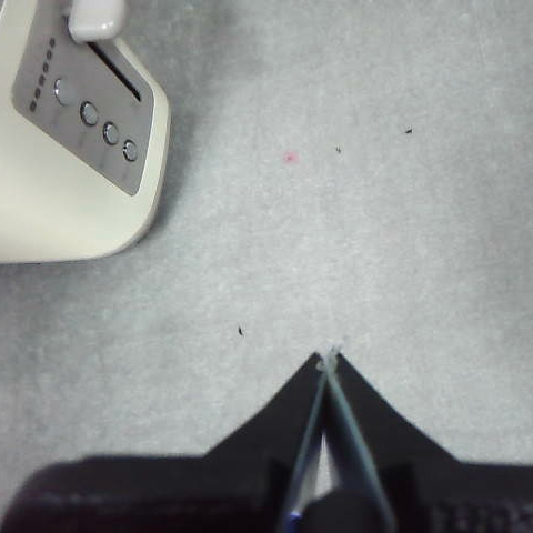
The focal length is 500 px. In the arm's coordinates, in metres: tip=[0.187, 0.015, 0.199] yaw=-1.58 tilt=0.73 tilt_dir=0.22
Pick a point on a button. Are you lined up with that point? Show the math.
Button: pixel (89, 113)
Going straight down, the gripper lands at: (394, 407)
Gap right in the image ≈ -0.158 m
Gap up in the image ≈ 0.154 m
Image right, in the arm's axes = (cos(yaw), sin(yaw)) = (cos(-1.58), sin(-1.58)) = (-0.009, -1.000)
Image up, in the arm's axes = (-sin(yaw), cos(yaw)) = (1.000, -0.009)
Move = gap right × image right + gap up × image up = -0.158 × (-0.009, -1.000) + 0.154 × (1.000, -0.009) = (0.155, 0.157) m
New position = tip + move = (0.187, 0.015) + (0.155, 0.157) = (0.342, 0.172) m
Distance to move = √(0.155² + 0.157²) = 0.221 m
Lined up (within 0.02 m)? 0.221 ≥ 0.02, so no
